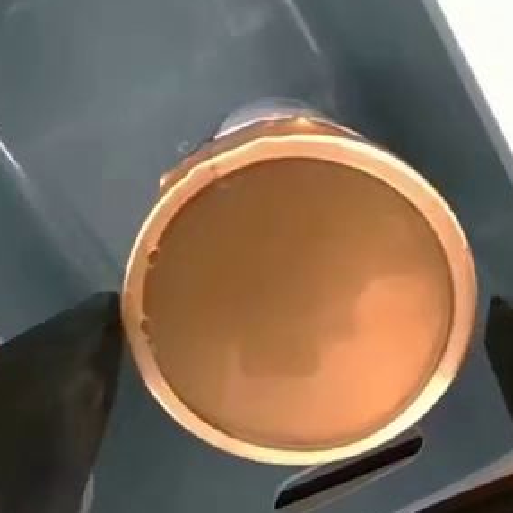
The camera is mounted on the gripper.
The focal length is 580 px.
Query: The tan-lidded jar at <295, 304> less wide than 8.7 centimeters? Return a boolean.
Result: True
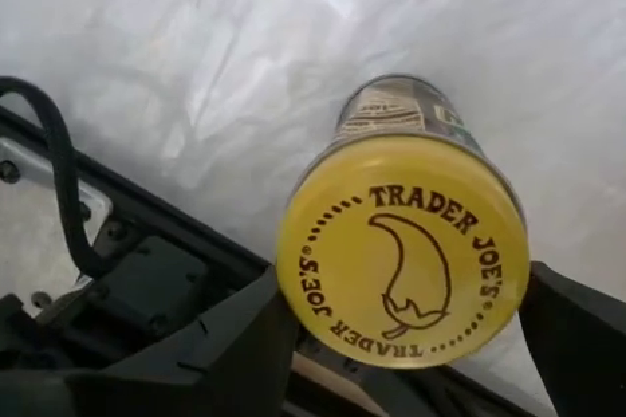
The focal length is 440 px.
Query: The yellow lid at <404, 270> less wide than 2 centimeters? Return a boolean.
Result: False
